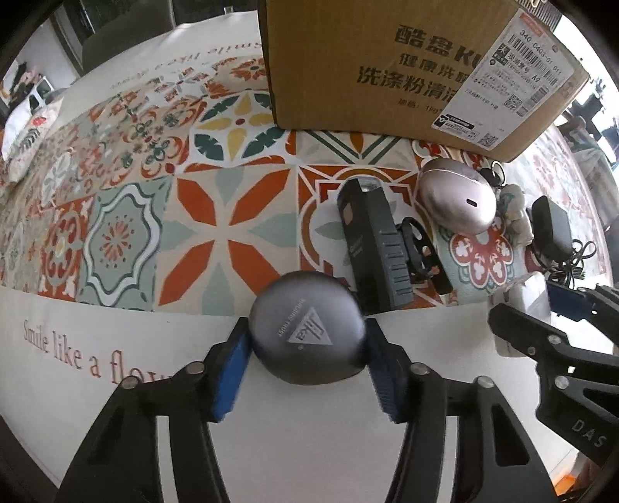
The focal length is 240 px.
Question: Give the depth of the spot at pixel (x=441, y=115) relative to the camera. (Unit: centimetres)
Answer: The camera is 12.7 cm from the spot at pixel (x=441, y=115).

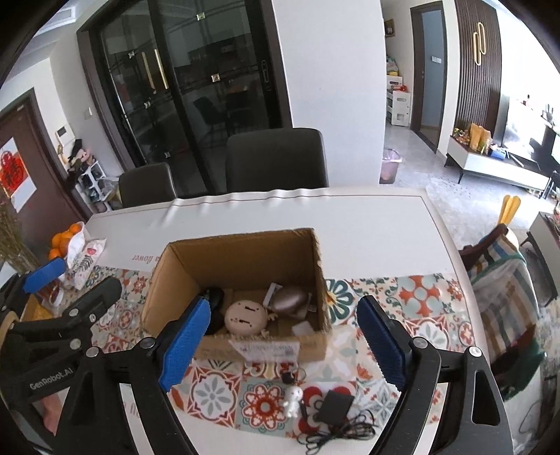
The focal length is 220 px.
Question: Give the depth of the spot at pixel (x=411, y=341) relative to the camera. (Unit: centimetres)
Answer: The camera is 7.3 cm from the spot at pixel (x=411, y=341).

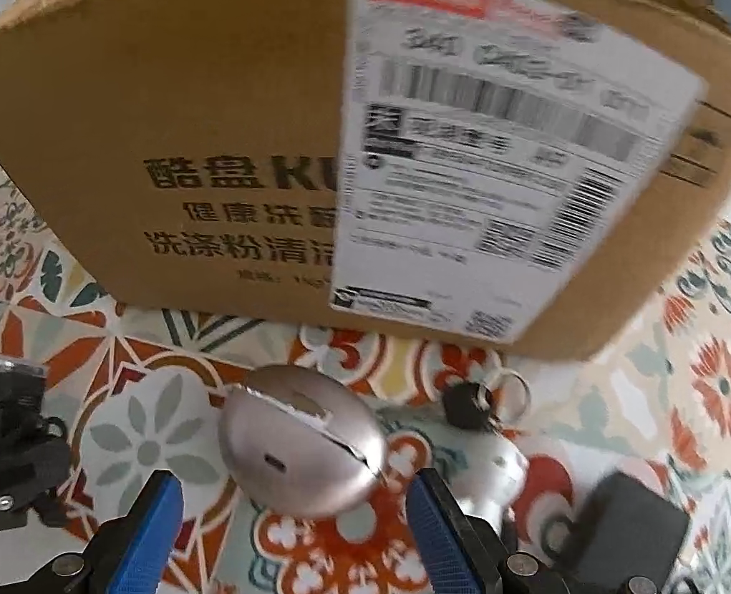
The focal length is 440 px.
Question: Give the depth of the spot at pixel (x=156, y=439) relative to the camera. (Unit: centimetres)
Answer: The camera is 16.6 cm from the spot at pixel (x=156, y=439).

